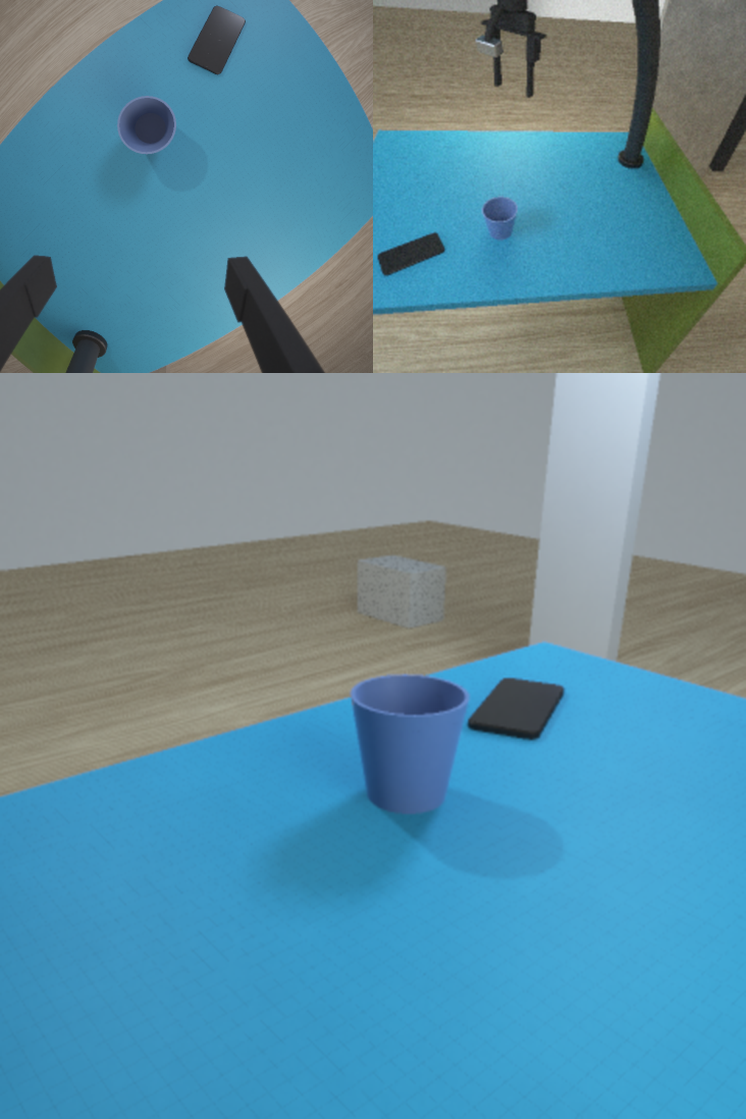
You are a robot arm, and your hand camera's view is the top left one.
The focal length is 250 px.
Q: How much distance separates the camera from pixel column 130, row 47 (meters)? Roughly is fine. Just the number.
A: 0.40
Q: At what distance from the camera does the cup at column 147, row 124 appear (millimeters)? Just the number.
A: 429
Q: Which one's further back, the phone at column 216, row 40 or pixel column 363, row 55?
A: pixel column 363, row 55
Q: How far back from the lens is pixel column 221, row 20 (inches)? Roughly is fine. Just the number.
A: 16
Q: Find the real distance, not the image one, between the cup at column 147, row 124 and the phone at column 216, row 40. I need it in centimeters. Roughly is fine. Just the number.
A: 21
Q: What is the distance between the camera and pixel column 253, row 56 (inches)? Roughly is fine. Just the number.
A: 17
